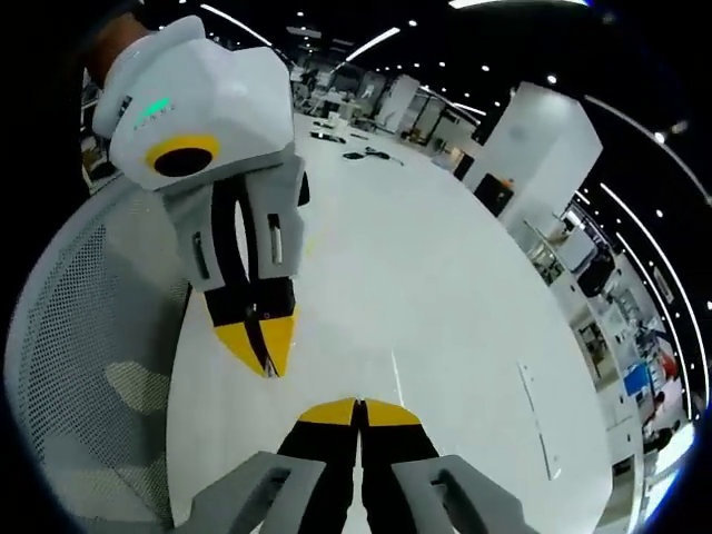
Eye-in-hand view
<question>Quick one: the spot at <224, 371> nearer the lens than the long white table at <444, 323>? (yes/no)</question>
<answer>Yes</answer>
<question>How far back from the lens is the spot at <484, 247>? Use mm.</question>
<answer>Approximately 710 mm</answer>
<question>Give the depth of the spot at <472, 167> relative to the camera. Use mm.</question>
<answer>Approximately 2792 mm</answer>
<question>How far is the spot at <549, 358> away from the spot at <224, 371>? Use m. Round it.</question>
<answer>Approximately 0.71 m</answer>
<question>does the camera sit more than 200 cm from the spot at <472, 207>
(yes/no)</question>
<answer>No</answer>
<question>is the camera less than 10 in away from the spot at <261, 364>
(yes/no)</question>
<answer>Yes</answer>
